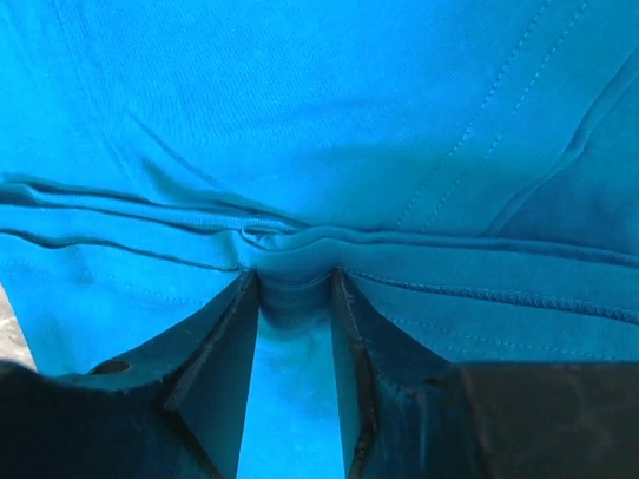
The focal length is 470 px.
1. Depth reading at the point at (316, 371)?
16.4 cm.
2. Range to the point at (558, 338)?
13.7 cm.
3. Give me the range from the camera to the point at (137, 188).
14.7 cm.
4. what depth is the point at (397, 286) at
14.1 cm.
